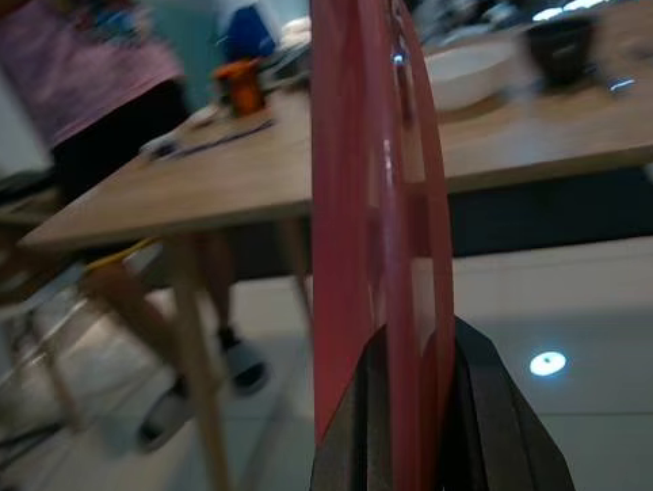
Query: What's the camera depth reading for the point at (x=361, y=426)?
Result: about 7.4 centimeters
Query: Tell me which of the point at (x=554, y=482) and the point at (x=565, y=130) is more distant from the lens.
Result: the point at (x=565, y=130)
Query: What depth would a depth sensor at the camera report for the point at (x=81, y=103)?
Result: about 109.1 centimeters
